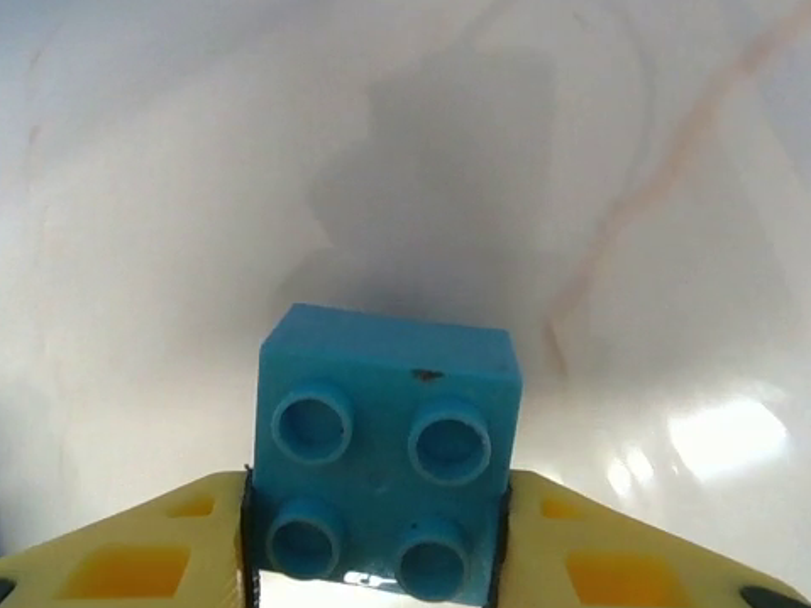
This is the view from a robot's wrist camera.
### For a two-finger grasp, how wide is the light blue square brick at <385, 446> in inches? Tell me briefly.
1.2 in wide.

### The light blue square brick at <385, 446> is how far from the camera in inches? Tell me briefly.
3.2 in from the camera.

